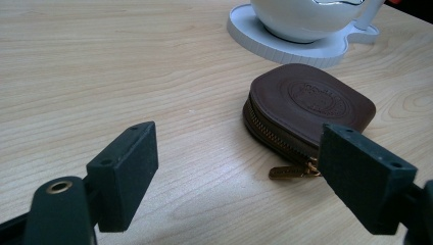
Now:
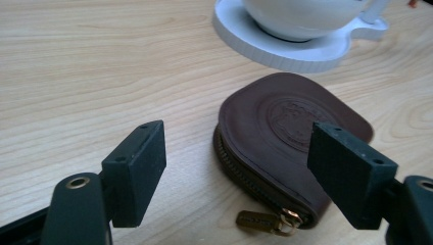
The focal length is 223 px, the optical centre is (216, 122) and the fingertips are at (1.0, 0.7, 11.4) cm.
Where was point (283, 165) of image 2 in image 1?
[307, 125]
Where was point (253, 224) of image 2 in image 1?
[285, 174]
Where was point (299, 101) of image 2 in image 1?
[312, 83]
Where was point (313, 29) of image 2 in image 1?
[315, 31]
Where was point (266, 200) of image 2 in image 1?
[295, 153]
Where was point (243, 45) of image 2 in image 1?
[257, 45]
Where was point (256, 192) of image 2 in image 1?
[286, 147]
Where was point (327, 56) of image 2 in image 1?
[329, 54]
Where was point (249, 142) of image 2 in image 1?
[278, 109]
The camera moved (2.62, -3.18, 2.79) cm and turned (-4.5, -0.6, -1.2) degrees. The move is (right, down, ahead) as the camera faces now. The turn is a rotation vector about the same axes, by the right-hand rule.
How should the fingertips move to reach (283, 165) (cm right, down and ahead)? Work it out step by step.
Match in image 1: (307, 125)
Lens distortion: small
Without the rotation = (307, 125) rotated by (4.5, 0.6, 1.2) degrees = (310, 109)
Parallax in y = 109 - 165 = -56 px
Pixels from centre = 109 - 122 = -13 px
Depth = (focal length * move down - pixels from centre * move ahead) / parallax = (223 * (-3.18) - (-13) * 2.79) / (-56) = (-709.14 - (-36.27)) / (-56) = -672.87 / (-56) = 12.0 cm
Right of the camera = (x - centre x) * depth / focal length = (283 - 216) * 12.0 / 223 = 3.6 cm
Down from the camera = (y - centre y) * depth / focal length = (165 - 122) * 12.0 / 223 = 2.3 cm
Offset = (right, down, depth) - fingertips = (3.6, 2.3, 12.0) - (1.0, 0.7, 11.4) = (2.6, 1.6, 0.6) cm
Would the fingertips close on that exact spot? maybe
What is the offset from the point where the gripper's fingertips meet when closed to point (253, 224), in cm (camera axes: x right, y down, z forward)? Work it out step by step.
Match in image 1: (285, 174)
Lens distortion: small
Without the rotation = (285, 174) rotated by (4.5, 0.6, 1.2) degrees = (286, 157)
Parallax in y = 157 - 224 = -67 px
Pixels from centre = 157 - 122 = 35 px
Depth = (focal length * move down - pixels from centre * move ahead) / parallax = (223 * (-3.18) - 35 * 2.79) / (-67) = (-709.14 - 97.65) / (-67) = -806.79 / (-67) = 12.0 cm
Right of the camera = (x - centre x) * depth / focal length = (253 - 216) * 12.0 / 223 = 2.0 cm
Down from the camera = (y - centre y) * depth / focal length = (224 - 122) * 12.0 / 223 = 5.5 cm
Offset = (right, down, depth) - fingertips = (2.0, 5.5, 12.0) - (1.0, 0.7, 11.4) = (1.0, 4.8, 0.6) cm
Would the fingertips close on that exact spot? no
